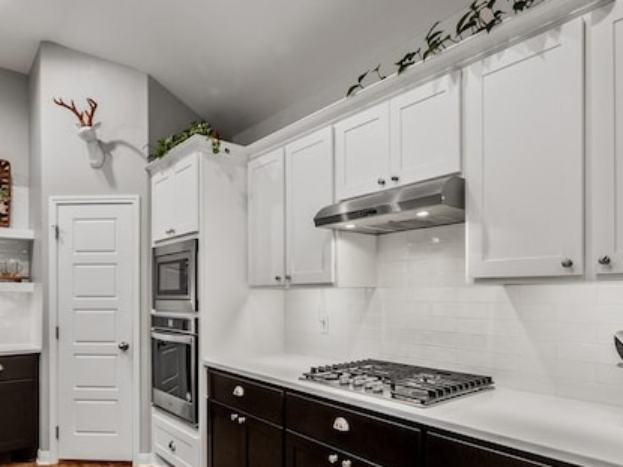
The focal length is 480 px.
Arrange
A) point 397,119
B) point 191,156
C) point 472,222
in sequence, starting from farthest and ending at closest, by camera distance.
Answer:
point 191,156 → point 397,119 → point 472,222

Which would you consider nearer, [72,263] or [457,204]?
[457,204]

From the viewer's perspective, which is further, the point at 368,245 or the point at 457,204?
the point at 368,245

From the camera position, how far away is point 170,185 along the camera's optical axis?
374 cm

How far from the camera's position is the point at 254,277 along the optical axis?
342 centimetres

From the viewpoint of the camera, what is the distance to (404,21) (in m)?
2.93

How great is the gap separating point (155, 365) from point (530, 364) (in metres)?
2.86

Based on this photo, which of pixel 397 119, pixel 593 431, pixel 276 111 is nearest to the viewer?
pixel 593 431

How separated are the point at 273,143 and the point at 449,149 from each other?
1.47 m

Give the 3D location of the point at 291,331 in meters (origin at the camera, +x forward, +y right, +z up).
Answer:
(3.60, -0.15, -0.75)

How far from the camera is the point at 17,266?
4315mm

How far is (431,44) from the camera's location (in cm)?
221

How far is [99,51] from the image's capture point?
4.09 meters

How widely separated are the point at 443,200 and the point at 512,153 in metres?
0.32

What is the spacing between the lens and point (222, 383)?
119 inches

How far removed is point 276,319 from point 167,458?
1.35 meters

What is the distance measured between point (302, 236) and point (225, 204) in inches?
29.9

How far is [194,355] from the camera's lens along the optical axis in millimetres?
3274

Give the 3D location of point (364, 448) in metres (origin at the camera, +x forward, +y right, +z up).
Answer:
(2.00, 0.23, -0.93)

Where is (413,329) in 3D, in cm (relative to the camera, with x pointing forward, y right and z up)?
(272, 59, -56)

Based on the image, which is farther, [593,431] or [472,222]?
[472,222]

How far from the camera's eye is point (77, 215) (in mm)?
4011

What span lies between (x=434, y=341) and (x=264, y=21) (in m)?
2.38
